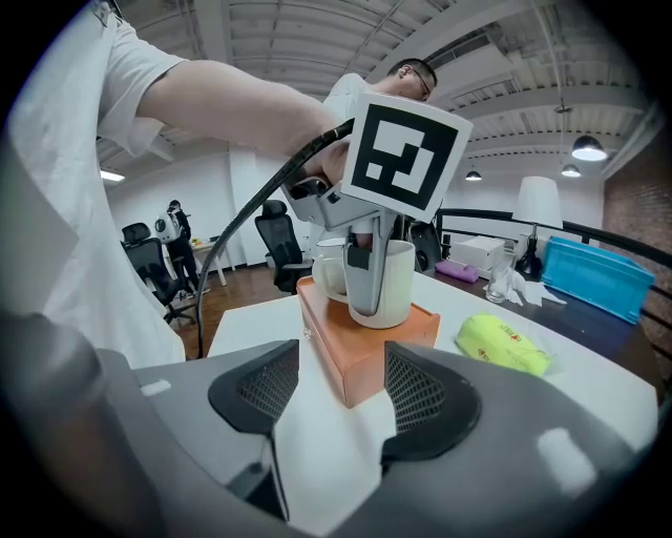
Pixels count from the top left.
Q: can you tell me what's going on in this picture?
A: a gripper with a black and white square marker on it is at a white mug on an orange box, on a white table in an office-like room with people and chairs around.
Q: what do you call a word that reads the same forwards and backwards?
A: a palindrome
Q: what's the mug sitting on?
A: it's sitting on top of an orange box.
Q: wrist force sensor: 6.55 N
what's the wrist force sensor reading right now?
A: it's reading 6.55 N.
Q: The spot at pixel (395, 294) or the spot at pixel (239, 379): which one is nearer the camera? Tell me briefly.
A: It looks like the spot at pixel (239, 379) is nearer.
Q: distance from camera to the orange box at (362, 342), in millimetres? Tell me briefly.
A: 167 mm.
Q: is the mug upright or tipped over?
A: the mug is standing upright.
